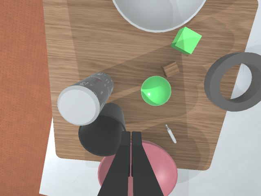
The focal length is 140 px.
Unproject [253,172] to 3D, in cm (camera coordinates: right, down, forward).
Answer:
(30.7, 18.4, 35.9)

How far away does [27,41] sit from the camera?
1063 millimetres

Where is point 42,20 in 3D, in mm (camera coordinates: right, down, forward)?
(-617, -548, 1019)

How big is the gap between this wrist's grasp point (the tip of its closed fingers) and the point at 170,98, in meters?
0.191

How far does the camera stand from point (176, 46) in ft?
0.813

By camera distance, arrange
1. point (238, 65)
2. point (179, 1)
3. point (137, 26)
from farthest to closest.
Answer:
1. point (238, 65)
2. point (179, 1)
3. point (137, 26)

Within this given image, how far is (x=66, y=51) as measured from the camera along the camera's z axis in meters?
0.286

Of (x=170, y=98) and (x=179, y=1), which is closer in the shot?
(x=179, y=1)

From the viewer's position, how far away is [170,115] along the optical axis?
320mm

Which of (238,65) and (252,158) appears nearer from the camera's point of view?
(238,65)

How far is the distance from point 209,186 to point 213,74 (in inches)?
11.72

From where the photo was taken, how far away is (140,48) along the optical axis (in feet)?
0.920

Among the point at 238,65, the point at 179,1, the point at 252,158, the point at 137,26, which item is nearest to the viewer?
the point at 137,26

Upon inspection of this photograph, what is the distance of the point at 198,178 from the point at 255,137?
0.541ft

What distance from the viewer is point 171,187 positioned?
319 mm

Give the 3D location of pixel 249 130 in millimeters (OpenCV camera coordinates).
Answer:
(268, 73, 326)

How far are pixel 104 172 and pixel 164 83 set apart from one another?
0.243m

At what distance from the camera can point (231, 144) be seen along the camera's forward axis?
338mm

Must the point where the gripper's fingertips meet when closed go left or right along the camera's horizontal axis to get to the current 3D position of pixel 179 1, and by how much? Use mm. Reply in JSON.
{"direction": "right", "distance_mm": 84}

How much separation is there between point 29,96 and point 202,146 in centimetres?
132.2

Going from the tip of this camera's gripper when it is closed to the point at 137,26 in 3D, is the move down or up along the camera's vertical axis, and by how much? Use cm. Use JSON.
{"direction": "up", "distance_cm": 14.9}

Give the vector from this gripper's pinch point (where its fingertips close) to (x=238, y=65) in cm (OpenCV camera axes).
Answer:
(21.3, -10.1, 14.3)

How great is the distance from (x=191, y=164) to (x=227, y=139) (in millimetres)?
104

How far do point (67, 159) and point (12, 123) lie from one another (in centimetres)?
126.7

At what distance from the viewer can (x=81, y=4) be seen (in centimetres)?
26.1

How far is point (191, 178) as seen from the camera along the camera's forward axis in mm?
370
